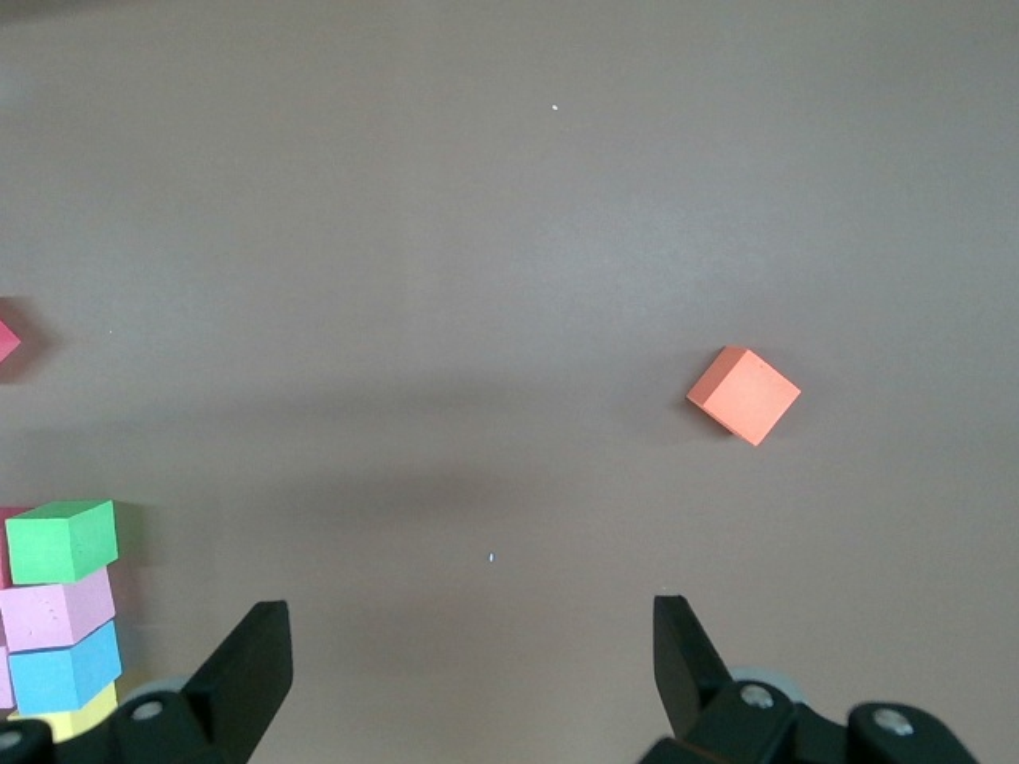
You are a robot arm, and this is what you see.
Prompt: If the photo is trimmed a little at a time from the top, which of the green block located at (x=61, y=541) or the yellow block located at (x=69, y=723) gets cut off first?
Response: The green block.

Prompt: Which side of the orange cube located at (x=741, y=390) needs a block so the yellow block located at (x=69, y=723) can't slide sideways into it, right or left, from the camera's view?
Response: Left.

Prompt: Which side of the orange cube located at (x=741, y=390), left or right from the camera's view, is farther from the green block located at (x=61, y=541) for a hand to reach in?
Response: Right.

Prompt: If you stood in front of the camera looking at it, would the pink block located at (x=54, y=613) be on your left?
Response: No.

